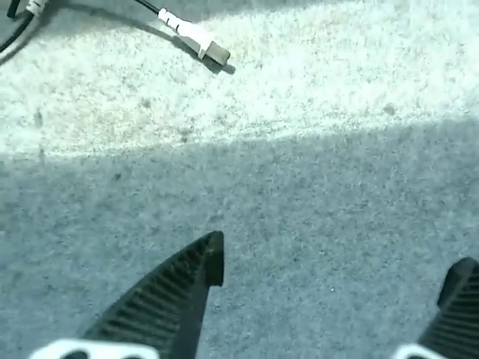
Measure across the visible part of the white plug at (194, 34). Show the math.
Physical size ≈ 1.6 cm
Endpoints: (186, 44), (202, 27)
Size in pixels = √((202 − 186)² + (44 − 27)²) = 23 px
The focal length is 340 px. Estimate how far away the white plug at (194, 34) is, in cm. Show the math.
Distance from the camera = focal length × physical size ÷ size in pixels = 340 × 1.6 ÷ 23 = 23.7 cm
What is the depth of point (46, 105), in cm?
23.9
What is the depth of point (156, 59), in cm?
24.5
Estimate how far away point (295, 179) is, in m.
0.242
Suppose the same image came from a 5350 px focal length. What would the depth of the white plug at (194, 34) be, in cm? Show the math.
Distance from the camera = focal length × physical size ÷ size in pixels = 5350 × 1.6 ÷ 23 = 372.2 cm
